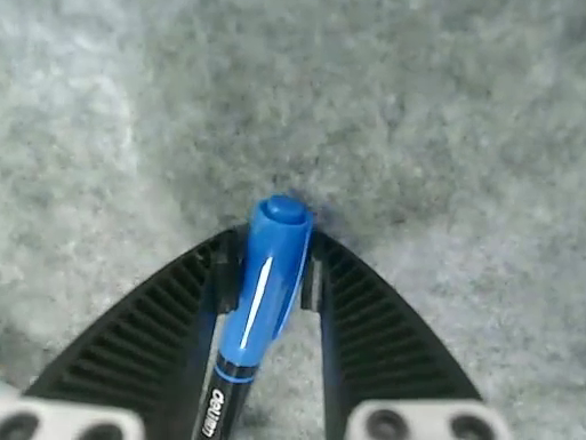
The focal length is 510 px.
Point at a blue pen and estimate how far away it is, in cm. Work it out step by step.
Position in the image: (280, 228)
Edges: (228, 314), (282, 328)
Apparent span = √((282 - 228)² + (328 - 314)²) = 56 px
Actual span ≈ 1.3 cm
Depth = focal length × actual span / apparent span = 510 × 1.3 / 56 = 11.8 cm
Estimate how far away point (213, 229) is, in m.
0.122
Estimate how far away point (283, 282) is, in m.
0.114
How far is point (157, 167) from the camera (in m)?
0.116
